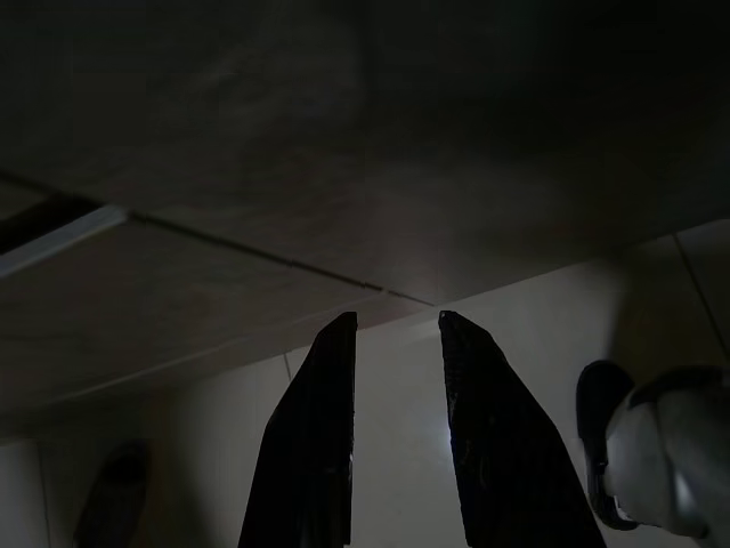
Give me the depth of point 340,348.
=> 3.6 inches
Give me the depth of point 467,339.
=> 3.6 inches
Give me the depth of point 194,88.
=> 3.1 inches
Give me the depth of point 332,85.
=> 3.5 inches
